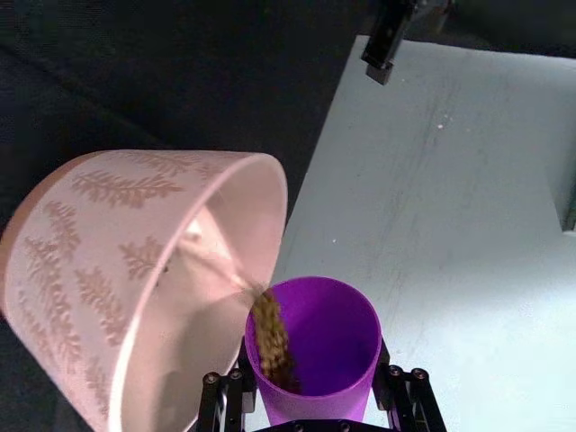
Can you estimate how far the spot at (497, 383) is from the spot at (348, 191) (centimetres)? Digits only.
49.2
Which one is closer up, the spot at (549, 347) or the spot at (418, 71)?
spot at (549, 347)
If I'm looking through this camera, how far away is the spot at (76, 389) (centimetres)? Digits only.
11.2
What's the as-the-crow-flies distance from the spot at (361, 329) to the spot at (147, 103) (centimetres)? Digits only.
15.6
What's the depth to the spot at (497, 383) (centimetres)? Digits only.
69.7
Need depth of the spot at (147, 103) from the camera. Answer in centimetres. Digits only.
18.6
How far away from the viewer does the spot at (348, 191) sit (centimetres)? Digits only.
81.3
